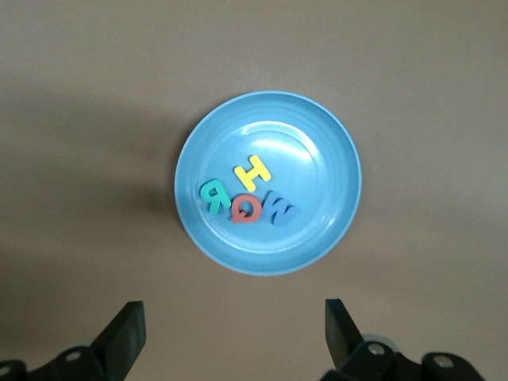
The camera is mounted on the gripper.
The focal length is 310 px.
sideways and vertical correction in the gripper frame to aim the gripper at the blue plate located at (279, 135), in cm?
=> right 3.8, up 10.0
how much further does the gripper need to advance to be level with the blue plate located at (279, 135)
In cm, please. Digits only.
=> 17.7
